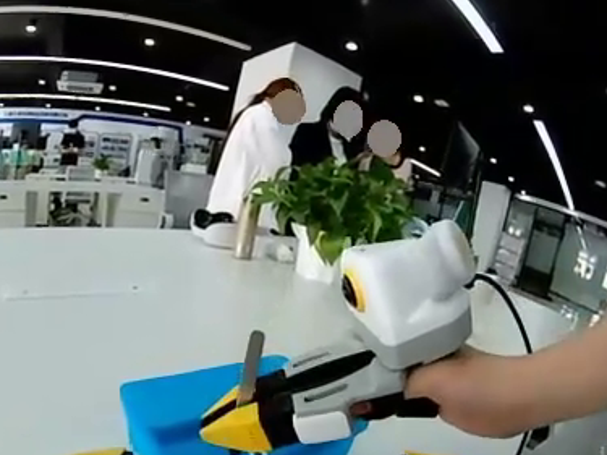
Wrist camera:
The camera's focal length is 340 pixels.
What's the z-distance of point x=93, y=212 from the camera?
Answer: 381.2 cm
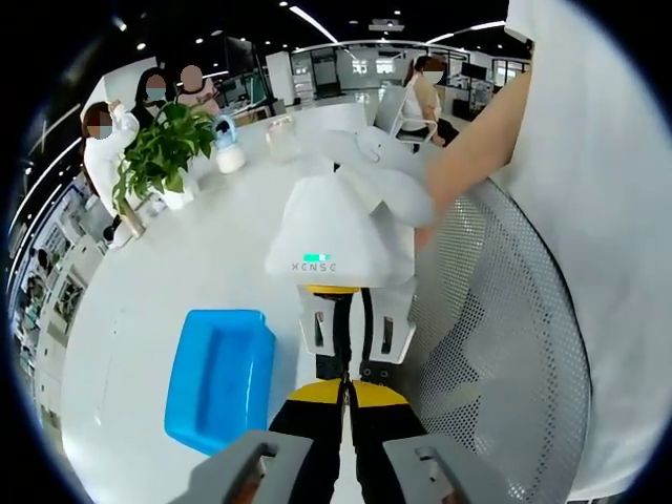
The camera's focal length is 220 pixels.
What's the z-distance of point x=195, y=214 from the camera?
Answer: 48.5 cm
